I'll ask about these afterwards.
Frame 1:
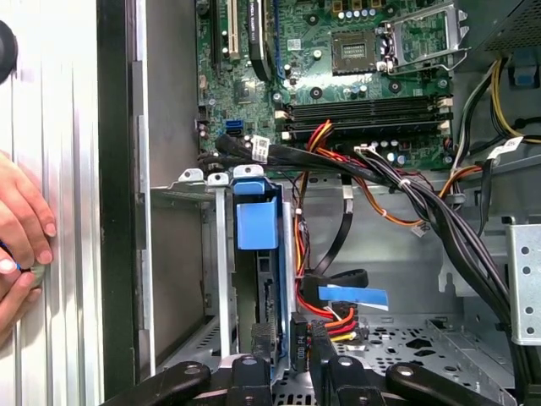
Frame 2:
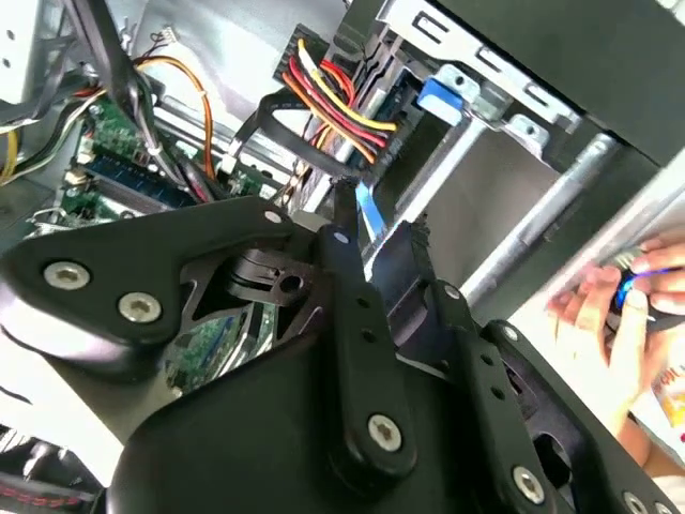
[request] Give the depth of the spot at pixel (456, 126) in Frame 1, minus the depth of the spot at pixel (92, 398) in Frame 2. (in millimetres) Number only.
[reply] 252
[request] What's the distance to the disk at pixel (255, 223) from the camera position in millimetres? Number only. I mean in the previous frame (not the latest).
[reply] 190
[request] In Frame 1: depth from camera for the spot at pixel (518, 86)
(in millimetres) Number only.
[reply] 312
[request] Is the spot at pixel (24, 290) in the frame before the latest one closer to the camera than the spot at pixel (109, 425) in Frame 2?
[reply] no
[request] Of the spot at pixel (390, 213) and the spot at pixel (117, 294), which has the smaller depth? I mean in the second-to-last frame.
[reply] spot at pixel (117, 294)
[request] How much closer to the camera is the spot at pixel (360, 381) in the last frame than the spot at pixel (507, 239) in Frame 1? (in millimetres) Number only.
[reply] 101
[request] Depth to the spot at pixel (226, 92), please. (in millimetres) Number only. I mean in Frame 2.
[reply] 305
